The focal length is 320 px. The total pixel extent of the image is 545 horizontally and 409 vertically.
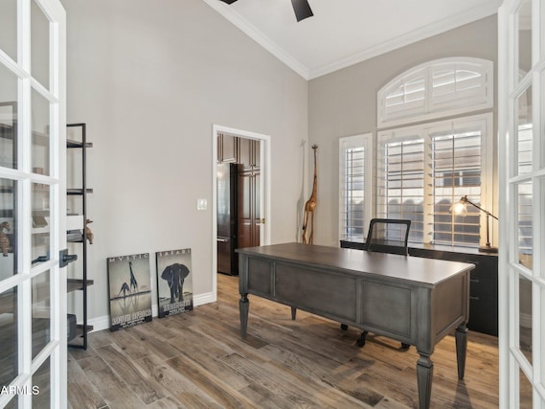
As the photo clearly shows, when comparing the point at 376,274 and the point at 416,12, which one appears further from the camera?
the point at 416,12

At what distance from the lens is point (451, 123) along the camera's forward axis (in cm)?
363

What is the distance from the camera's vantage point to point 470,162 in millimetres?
3492

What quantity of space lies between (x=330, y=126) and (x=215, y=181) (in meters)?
2.05

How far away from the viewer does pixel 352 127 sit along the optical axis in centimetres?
461

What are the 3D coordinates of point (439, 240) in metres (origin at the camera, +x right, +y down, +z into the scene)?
(1.95, 0.43, 3.74)

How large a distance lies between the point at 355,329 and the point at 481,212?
1.84 m

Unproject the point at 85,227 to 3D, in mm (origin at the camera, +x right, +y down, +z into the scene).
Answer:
(-1568, 193, 2725)

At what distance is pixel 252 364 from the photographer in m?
2.43

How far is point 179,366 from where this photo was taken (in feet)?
7.92

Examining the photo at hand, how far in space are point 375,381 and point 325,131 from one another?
3682 mm

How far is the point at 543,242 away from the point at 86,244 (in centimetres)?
325

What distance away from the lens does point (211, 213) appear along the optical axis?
4015mm

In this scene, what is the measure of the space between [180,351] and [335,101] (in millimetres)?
3927

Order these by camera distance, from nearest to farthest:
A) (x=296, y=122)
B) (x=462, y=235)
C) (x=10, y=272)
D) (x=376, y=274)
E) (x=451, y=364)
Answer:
1. (x=10, y=272)
2. (x=376, y=274)
3. (x=451, y=364)
4. (x=462, y=235)
5. (x=296, y=122)

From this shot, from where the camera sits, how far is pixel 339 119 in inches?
189

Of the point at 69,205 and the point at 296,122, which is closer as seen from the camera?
the point at 69,205

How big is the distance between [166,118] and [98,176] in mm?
973

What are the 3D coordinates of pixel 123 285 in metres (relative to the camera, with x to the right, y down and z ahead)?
(-1.49, 0.81, 3.24)

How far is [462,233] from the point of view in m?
3.55

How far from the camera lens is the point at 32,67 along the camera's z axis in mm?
1088

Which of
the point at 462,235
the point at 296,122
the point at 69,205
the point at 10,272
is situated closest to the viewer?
the point at 10,272

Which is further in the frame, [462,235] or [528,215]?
[462,235]
